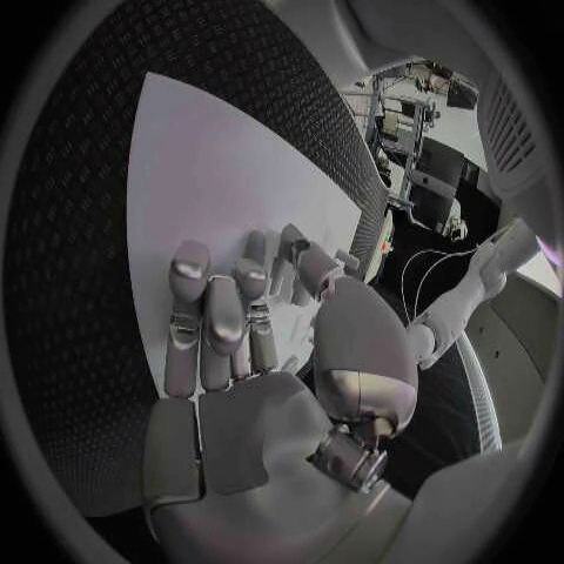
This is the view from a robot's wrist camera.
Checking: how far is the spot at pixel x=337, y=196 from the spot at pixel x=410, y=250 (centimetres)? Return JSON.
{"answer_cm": 259.8}
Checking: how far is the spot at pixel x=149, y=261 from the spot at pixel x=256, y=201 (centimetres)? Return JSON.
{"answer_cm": 8.5}
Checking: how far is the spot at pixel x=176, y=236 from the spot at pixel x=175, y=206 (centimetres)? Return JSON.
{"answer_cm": 1.6}
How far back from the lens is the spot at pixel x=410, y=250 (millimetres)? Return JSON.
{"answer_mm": 1894}
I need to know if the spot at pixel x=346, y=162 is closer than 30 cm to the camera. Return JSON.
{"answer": true}
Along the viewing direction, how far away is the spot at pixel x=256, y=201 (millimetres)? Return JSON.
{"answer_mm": 118}
